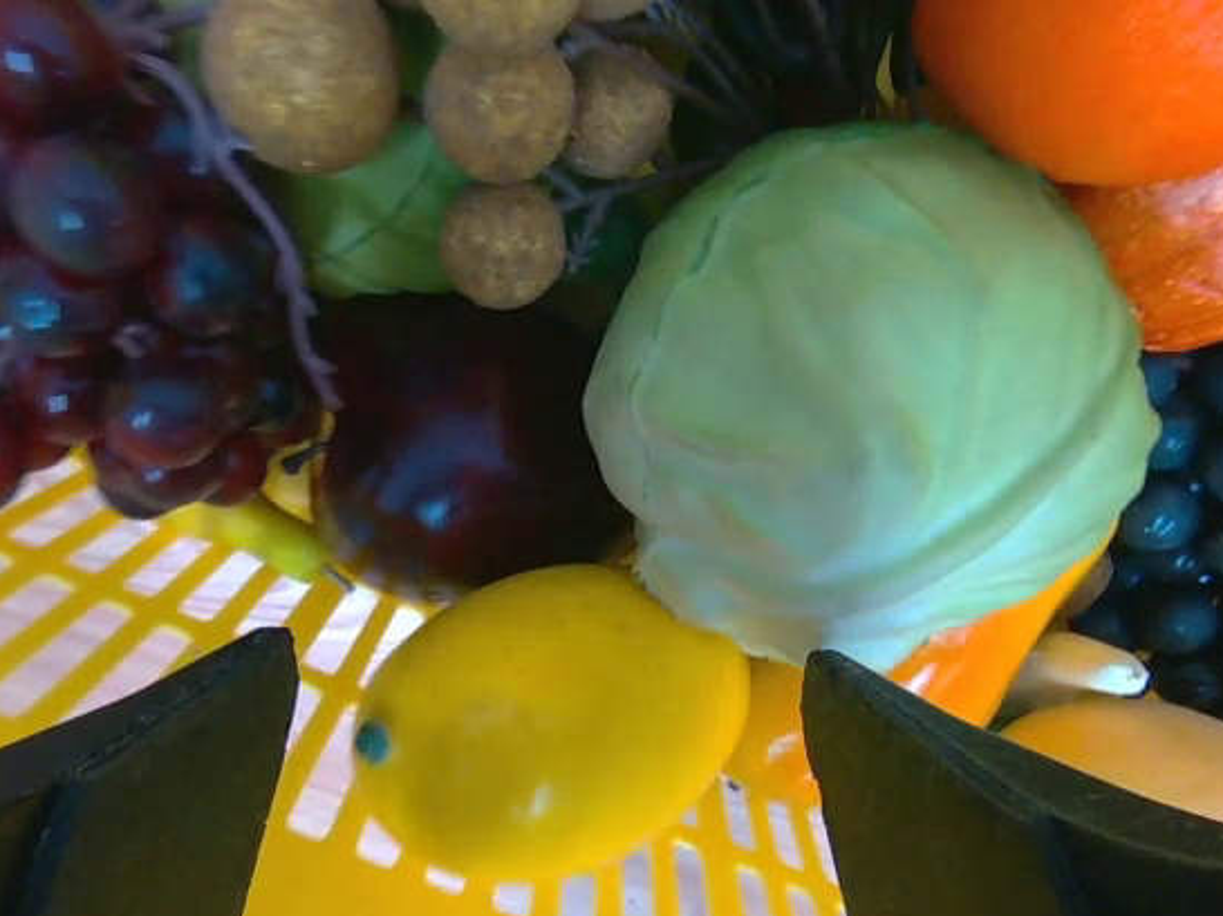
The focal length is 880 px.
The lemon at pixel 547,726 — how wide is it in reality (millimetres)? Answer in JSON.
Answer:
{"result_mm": 57}
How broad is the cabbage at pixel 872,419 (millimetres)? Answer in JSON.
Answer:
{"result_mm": 85}
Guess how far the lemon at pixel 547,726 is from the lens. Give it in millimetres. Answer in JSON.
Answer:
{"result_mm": 142}
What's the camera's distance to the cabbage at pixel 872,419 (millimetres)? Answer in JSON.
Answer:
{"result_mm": 124}
